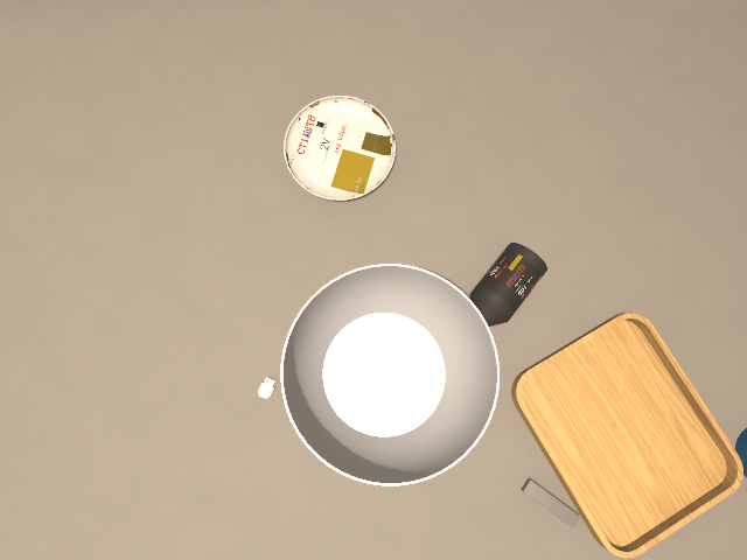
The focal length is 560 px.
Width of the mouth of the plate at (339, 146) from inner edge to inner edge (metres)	0.166
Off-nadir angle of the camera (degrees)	11
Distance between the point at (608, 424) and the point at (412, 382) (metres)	0.289
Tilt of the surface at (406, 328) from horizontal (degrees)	0
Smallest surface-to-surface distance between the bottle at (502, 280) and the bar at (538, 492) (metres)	0.210
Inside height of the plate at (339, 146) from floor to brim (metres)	0.016
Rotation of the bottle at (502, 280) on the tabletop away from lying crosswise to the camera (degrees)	51
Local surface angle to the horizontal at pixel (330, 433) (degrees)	73
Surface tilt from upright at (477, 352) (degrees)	9
